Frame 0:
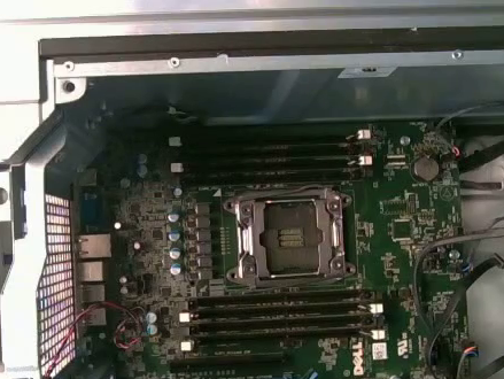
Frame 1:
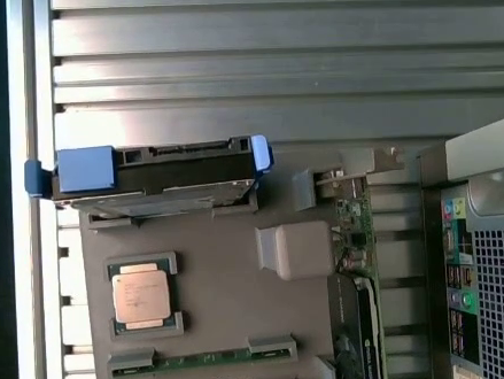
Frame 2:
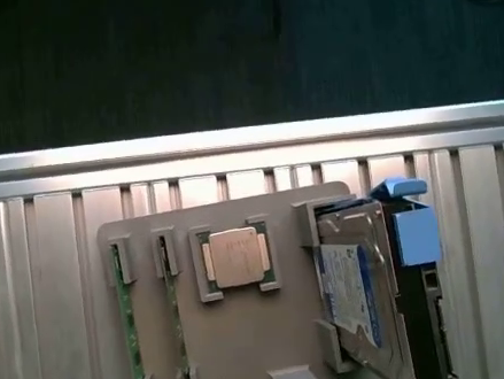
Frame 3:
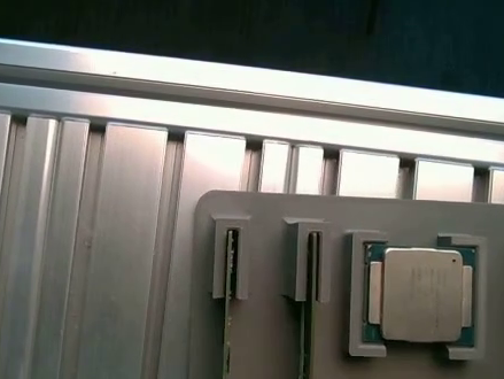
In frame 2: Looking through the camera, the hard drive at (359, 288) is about 0.270 m away.
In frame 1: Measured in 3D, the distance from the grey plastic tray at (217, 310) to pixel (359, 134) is 0.192 m.
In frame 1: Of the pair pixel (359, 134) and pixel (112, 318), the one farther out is pixel (359, 134).
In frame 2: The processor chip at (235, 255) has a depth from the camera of 0.349 m.
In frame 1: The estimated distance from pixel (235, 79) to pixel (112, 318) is 0.222 m.
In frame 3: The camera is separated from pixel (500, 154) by 0.249 m.
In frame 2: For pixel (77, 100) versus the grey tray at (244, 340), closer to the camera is the grey tray at (244, 340).
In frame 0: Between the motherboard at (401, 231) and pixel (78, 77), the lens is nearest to pixel (78, 77).
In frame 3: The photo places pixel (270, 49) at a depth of 1.140 m.
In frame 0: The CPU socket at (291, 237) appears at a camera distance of 0.364 m.
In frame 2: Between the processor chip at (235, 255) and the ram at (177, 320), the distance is 0.068 m.
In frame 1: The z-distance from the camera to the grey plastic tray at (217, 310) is 0.357 m.
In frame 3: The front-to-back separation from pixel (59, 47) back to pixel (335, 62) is 0.927 m.
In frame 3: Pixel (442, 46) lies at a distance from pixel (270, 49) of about 0.440 m.
